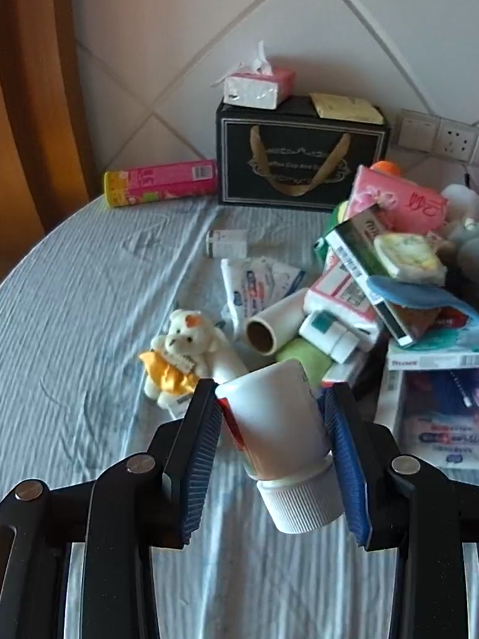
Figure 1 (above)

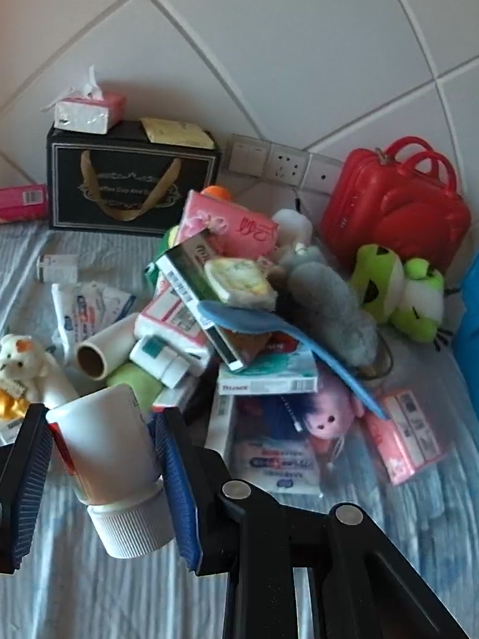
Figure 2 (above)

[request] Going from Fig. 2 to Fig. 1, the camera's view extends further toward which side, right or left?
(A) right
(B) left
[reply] B
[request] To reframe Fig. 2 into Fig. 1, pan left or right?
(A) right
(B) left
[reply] B
